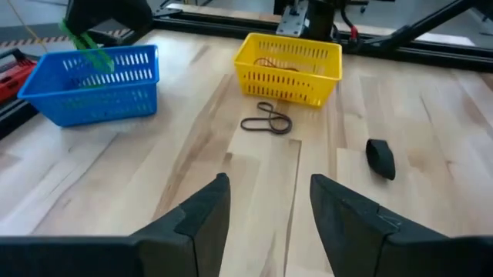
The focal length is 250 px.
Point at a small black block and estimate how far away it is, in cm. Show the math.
Position in the image: (379, 157)
Opposite edges: (377, 139), (383, 177)
Span in the image = √((383 − 377)² + (177 − 139)²) = 38 px
Physical span ≈ 4.6 cm
Depth = focal length × physical span ÷ span in the image = 250 × 4.6 ÷ 38 = 30.3 cm
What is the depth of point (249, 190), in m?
0.263
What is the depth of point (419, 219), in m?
0.245
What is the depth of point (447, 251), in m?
0.042
